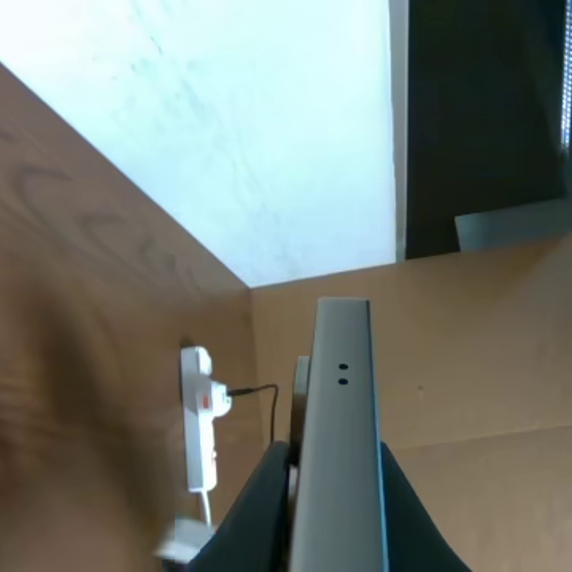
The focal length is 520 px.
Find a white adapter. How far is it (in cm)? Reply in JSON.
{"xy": [205, 394], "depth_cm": 74.0}
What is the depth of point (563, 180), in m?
0.967
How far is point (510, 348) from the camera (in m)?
1.103
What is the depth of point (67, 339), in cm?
50.6
